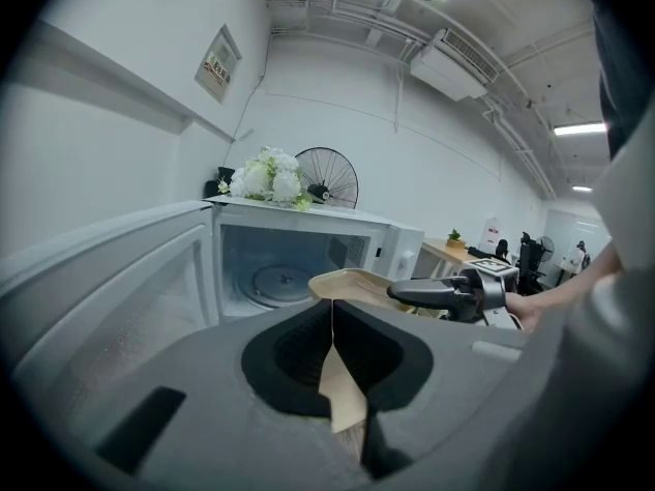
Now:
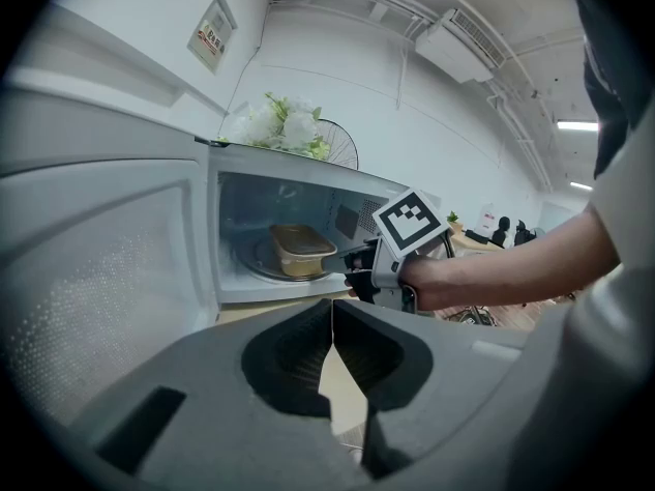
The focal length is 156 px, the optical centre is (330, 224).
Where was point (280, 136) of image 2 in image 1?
[271, 191]
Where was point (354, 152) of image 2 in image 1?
[353, 177]
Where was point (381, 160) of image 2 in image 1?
[380, 182]
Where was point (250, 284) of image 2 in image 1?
[250, 310]
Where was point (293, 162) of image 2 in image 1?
[282, 215]
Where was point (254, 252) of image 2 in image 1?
[252, 282]
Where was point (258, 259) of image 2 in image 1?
[256, 288]
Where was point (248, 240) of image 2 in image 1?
[249, 270]
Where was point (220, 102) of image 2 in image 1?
[227, 129]
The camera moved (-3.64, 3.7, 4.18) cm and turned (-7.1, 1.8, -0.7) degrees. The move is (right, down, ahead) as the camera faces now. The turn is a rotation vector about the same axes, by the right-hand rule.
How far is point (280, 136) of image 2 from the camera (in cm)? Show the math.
Same point in image 1: (271, 191)
Lens distortion: too large to triangulate
Depth by eye ~ 20.0 cm
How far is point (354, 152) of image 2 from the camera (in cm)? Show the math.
Same point in image 1: (353, 177)
Lens distortion: small
Without the rotation = (353, 177) rotated by (7.1, -1.8, 0.7) degrees = (350, 156)
Shift in x = 350 - 354 = -4 px, too small to triangulate
Depth by eye ~ 136.1 cm
